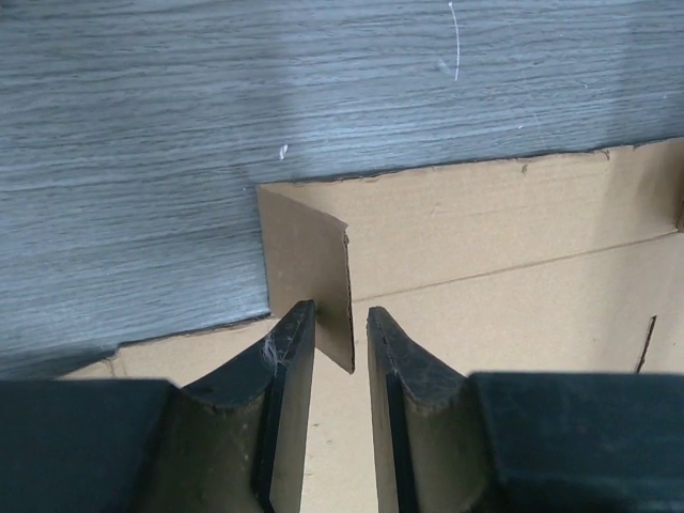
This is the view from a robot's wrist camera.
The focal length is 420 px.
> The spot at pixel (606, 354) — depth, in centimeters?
28.3cm.
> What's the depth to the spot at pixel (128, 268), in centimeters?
15.9cm.
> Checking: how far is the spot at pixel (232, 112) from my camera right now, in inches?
5.9in.
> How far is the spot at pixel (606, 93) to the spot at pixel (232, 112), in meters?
0.178m.
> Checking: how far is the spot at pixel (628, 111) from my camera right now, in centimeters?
21.1cm.
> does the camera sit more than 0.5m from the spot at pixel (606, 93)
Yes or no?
No.
